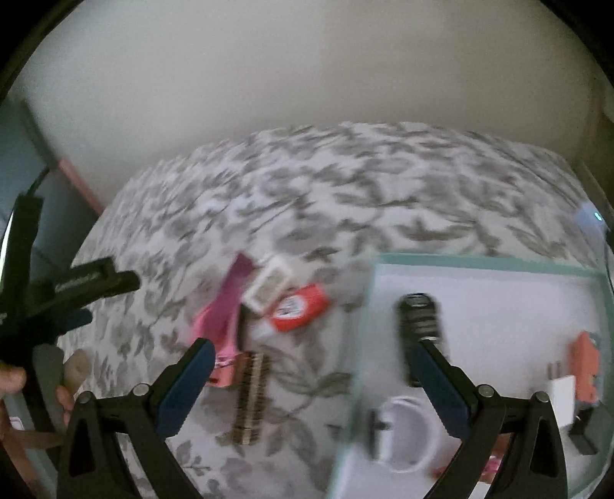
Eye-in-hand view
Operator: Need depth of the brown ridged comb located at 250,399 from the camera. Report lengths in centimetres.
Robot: 15.9 centimetres
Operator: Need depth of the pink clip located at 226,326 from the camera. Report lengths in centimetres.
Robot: 18.4 centimetres
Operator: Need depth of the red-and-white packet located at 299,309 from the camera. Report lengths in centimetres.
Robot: 19.2 centimetres
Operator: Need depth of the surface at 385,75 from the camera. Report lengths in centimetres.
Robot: 31.1 centimetres
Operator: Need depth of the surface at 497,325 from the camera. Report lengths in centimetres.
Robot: 15.1 centimetres
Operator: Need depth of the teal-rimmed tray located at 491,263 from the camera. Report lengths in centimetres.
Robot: 15.9 centimetres
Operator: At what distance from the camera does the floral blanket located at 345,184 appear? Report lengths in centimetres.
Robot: 28.1 centimetres
